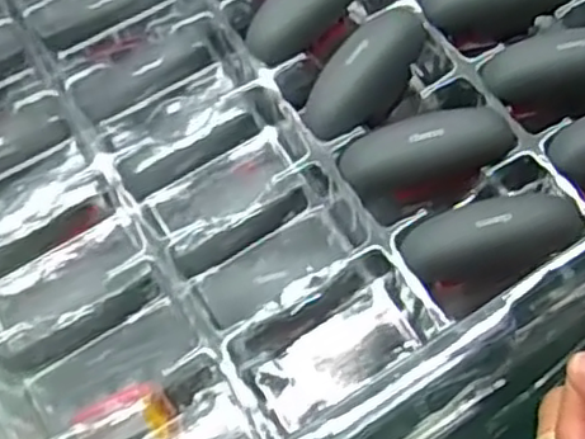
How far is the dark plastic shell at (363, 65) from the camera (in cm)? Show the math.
Opposite edges: (419, 17), (313, 135)
Physical size ≈ 6.4 cm
Apparent size = √((419 − 313)² + (135 − 17)²) = 159 px
Focal length ≈ 820 px
Depth = focal length × physical size ÷ apparent size = 820 × 6.4 ÷ 159 = 33.0 cm
